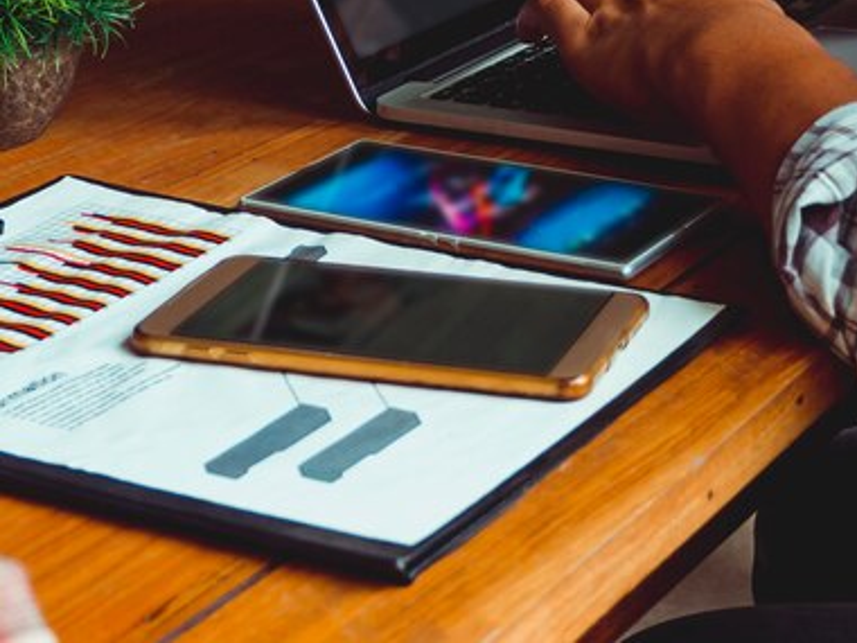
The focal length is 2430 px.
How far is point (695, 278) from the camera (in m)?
0.866
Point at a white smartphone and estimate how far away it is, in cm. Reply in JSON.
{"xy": [486, 208], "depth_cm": 89.8}
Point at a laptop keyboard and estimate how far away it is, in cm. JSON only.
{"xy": [567, 98], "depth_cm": 99.7}
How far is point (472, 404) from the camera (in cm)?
77.9
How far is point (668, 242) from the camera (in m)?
0.874
